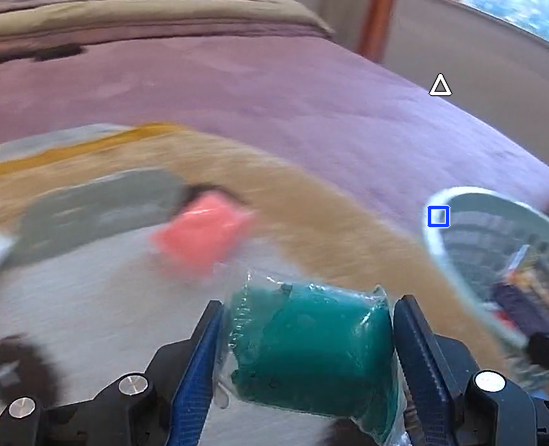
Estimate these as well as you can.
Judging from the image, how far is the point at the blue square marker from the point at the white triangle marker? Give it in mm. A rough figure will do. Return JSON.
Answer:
{"answer_mm": 1967}
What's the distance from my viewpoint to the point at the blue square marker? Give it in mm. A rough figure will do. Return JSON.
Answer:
{"answer_mm": 378}
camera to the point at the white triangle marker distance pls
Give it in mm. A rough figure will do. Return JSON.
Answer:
{"answer_mm": 2008}
